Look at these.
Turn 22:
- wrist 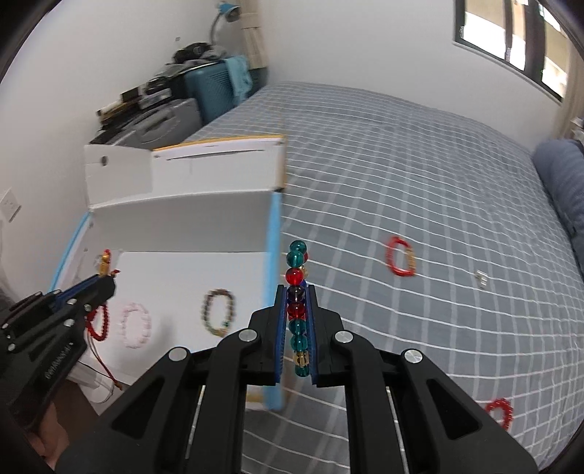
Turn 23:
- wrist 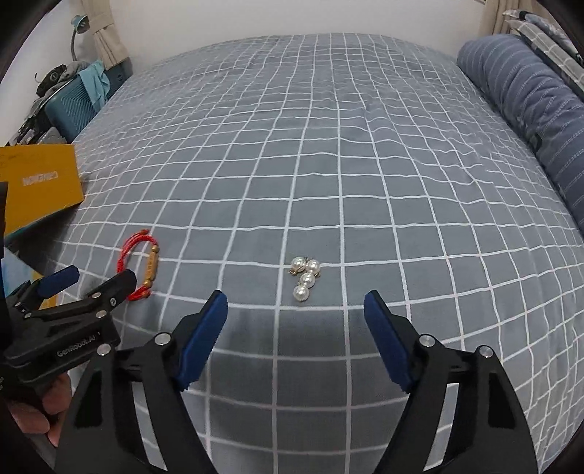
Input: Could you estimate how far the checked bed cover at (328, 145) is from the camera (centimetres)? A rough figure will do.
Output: Around 28 centimeters.
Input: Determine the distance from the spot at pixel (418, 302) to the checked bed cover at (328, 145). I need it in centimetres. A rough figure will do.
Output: About 22 centimeters, straight-line.
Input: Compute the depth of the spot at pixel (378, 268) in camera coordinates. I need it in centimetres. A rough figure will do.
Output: The camera is 17 centimeters from the spot at pixel (378, 268).
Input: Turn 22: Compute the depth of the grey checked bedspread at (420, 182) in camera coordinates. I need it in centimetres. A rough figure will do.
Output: Roughly 50 centimeters.
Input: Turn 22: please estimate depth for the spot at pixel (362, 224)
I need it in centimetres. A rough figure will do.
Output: The spot at pixel (362, 224) sits about 39 centimeters away.
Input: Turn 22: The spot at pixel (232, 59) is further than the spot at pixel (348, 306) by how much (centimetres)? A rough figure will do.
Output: Roughly 51 centimeters farther from the camera.
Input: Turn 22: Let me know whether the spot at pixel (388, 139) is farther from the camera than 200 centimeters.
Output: Nope
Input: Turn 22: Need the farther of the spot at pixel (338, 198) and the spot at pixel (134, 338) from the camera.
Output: The spot at pixel (338, 198) lies farther out.
